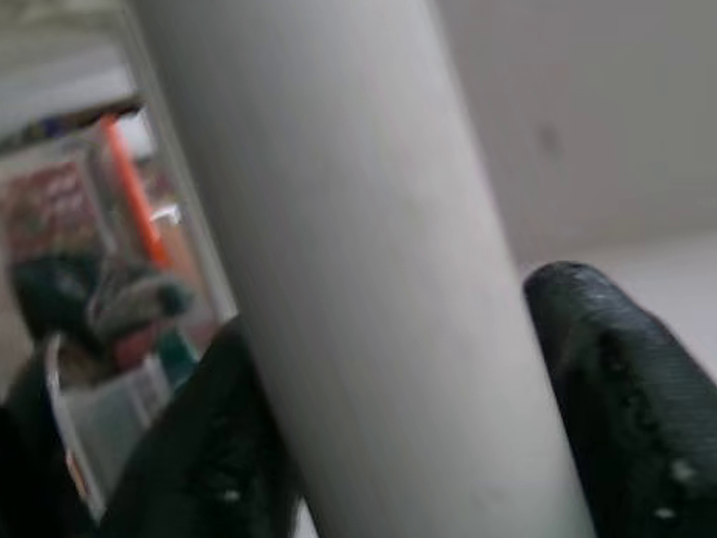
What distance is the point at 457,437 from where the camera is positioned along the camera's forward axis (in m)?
0.061

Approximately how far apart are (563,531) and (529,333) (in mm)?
20

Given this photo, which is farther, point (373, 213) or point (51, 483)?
point (51, 483)

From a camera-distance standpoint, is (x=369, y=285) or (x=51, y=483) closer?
(x=369, y=285)

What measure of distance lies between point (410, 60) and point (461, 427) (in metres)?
0.036

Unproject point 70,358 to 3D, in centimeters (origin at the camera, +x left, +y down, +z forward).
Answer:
(46.6, 14.3, 102.4)

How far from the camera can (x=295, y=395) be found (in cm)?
6.3

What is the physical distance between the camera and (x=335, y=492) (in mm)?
63

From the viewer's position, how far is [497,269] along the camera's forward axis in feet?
0.210

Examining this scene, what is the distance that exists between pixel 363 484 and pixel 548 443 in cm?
2.0

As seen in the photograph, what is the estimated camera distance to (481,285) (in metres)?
0.062

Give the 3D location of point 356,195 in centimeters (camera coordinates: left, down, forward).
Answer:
(0.0, -0.7, 5.8)

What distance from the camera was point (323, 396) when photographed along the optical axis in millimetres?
62

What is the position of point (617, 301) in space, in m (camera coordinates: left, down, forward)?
(-0.031, 0.004, 0.073)

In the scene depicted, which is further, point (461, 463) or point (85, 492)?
point (85, 492)

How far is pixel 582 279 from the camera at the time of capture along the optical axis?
78mm

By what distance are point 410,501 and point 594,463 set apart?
0.74 inches

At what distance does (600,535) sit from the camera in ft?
0.205

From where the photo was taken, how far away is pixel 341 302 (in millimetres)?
60

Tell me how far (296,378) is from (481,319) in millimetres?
19
